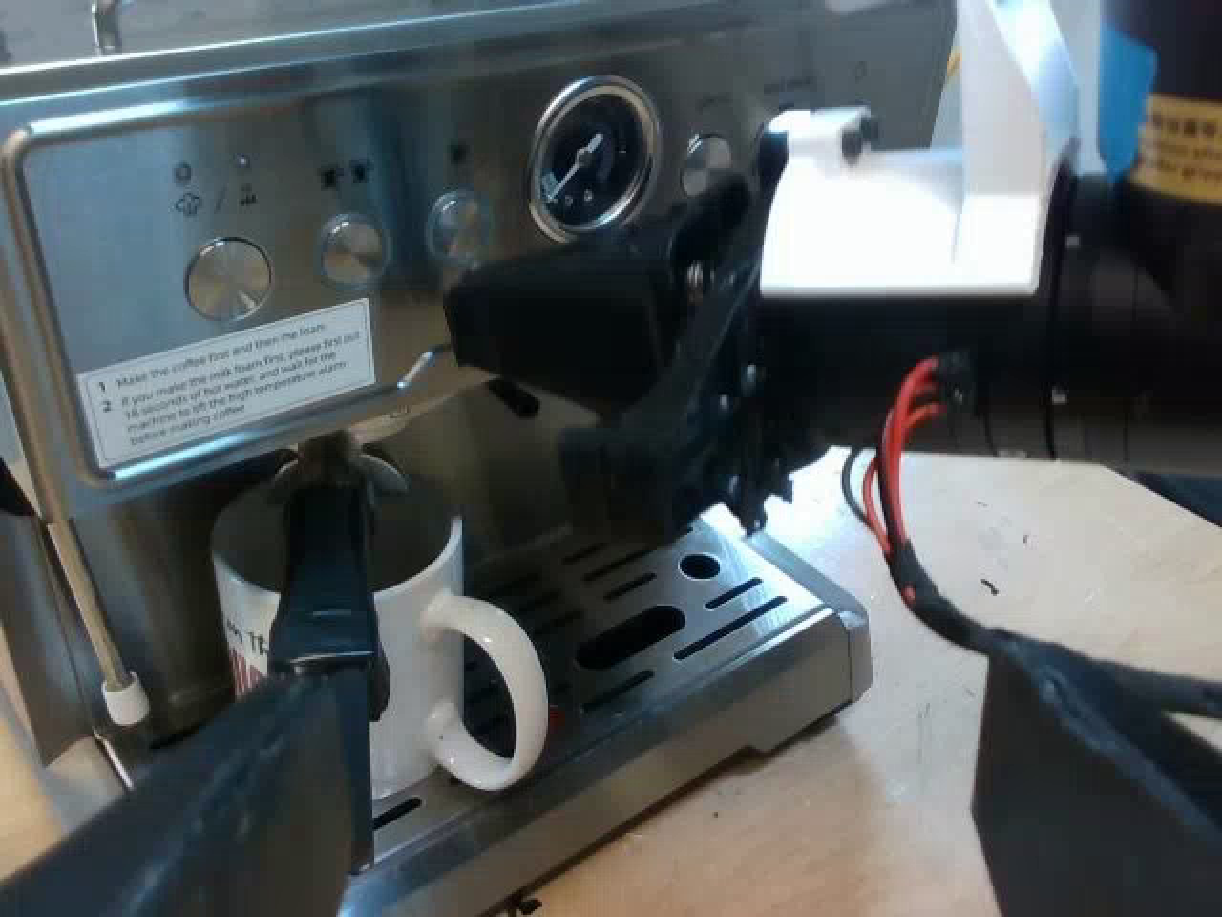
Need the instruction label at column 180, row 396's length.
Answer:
approx. 6.8 centimetres
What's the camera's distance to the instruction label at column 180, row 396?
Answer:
approx. 26.4 centimetres
